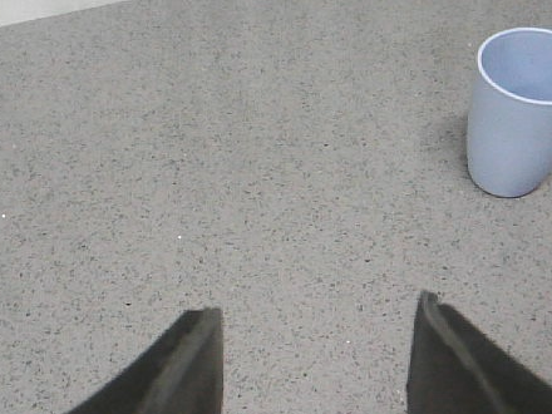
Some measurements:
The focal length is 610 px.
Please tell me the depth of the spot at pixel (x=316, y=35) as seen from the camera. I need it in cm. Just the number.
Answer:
59.8
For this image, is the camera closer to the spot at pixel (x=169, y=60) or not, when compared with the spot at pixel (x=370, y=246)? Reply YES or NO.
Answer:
NO
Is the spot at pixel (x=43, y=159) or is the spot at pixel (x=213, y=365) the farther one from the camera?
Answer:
spot at pixel (x=43, y=159)
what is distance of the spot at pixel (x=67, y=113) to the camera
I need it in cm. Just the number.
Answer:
54.6
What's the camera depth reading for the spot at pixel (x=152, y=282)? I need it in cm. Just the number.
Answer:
42.8
